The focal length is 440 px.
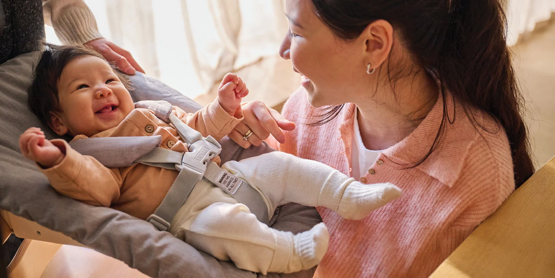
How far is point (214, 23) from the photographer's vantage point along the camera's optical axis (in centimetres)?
242

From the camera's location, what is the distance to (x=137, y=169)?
1.01 meters

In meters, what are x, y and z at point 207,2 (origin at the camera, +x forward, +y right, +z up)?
(2.32, -0.37, 0.72)

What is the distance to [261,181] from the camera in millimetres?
1028

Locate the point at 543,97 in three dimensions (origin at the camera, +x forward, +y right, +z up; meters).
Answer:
(2.38, 1.44, 0.23)

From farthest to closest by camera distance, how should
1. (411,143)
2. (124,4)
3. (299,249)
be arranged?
(124,4) > (411,143) > (299,249)

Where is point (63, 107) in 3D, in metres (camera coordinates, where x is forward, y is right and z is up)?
(1.09, -0.53, 0.08)

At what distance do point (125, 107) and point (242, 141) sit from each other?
32 cm

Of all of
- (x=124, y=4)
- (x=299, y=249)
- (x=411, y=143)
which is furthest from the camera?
(x=124, y=4)

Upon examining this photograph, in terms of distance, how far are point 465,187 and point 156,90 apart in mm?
883

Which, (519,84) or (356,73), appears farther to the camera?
(519,84)

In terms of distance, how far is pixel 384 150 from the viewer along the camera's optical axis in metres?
1.07

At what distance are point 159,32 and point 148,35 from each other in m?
0.10

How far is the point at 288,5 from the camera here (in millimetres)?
980

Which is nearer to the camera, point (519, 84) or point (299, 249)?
point (299, 249)

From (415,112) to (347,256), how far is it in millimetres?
391

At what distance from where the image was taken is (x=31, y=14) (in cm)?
117

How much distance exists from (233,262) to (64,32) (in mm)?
967

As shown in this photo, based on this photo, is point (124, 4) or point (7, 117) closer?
point (7, 117)

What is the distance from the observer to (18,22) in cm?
114

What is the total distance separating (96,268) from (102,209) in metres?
0.47

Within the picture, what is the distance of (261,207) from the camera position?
1025 millimetres

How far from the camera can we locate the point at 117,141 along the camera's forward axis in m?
0.98
